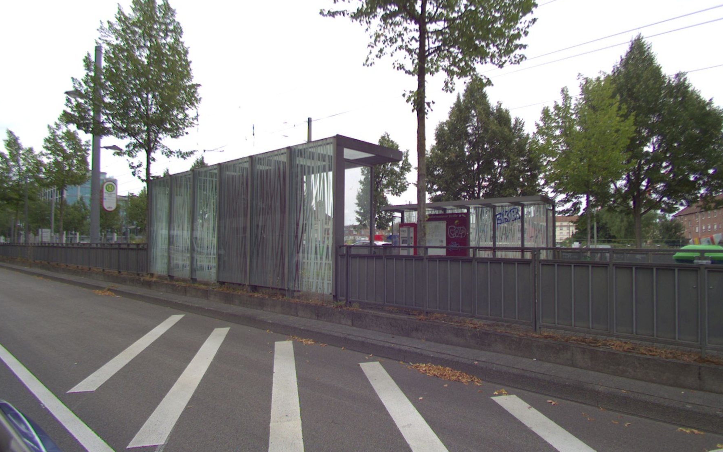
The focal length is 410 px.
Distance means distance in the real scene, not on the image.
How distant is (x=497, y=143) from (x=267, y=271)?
918 inches

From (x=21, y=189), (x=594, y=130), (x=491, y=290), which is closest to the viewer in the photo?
(x=491, y=290)

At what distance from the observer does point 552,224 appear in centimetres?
1577

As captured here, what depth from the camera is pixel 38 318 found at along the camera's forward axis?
25.2 feet

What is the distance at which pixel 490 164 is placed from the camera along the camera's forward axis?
2900cm

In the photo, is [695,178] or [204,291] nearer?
[204,291]

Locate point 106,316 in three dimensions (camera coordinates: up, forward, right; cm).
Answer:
(-172, 784, -499)

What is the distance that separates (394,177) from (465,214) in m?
4.07

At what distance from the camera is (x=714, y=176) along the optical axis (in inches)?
807

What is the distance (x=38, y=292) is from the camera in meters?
11.8

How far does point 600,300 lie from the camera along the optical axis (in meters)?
4.04

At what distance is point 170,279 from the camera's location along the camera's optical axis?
34.0ft

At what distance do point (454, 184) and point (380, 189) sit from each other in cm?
1484

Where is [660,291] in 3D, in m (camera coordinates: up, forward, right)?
(-0.59, 3.78, 2.76)

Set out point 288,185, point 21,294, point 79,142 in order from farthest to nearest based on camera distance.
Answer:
point 79,142 > point 21,294 > point 288,185

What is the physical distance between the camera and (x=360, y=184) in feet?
66.9

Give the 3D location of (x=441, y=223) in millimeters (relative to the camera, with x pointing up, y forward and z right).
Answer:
(98, 19002, 3747)

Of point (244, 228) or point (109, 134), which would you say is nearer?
point (244, 228)

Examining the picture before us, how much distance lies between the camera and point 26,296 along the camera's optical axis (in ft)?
35.5

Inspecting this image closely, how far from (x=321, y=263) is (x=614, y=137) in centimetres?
1378

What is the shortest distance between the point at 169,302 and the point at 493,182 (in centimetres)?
2488

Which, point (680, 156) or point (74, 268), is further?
point (680, 156)

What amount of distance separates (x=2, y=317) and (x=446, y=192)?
28362 mm
